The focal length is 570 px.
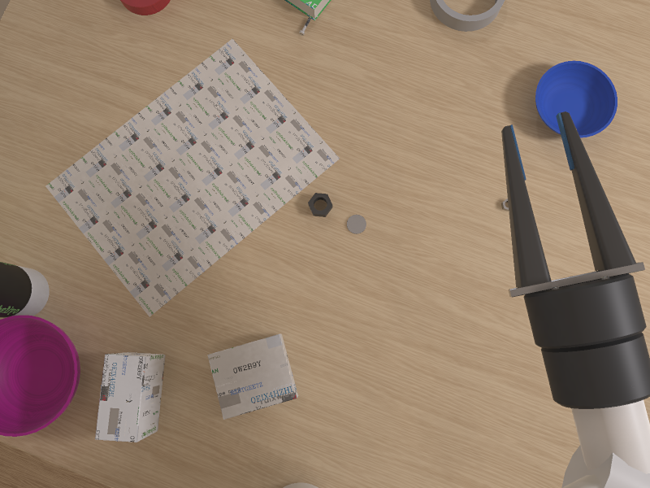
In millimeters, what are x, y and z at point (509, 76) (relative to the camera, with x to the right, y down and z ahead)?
(230, -209, 720)

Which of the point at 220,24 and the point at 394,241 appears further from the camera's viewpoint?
the point at 220,24

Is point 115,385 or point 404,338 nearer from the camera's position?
point 115,385

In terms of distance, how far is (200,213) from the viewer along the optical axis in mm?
698

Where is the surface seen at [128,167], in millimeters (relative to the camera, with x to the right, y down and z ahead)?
(-242, -94, 709)

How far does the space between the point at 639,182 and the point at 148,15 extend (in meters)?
0.649

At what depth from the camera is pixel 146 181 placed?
705mm

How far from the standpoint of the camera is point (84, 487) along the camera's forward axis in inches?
59.01

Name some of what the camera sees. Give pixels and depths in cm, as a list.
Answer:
- coin [356, 224]: 69.1 cm
- bowl [577, 97]: 71.0 cm
- nut [317, 198]: 68.6 cm

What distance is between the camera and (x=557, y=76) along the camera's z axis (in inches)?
27.69

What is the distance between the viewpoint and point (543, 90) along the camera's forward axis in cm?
70.3

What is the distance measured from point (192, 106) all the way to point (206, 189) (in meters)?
0.109

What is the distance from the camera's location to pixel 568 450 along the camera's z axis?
648mm

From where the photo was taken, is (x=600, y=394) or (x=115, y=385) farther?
(x=115, y=385)

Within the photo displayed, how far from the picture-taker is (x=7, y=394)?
0.657 meters

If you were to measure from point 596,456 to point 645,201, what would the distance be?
16.13 inches

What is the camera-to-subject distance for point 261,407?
0.634m

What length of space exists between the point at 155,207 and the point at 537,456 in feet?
1.742
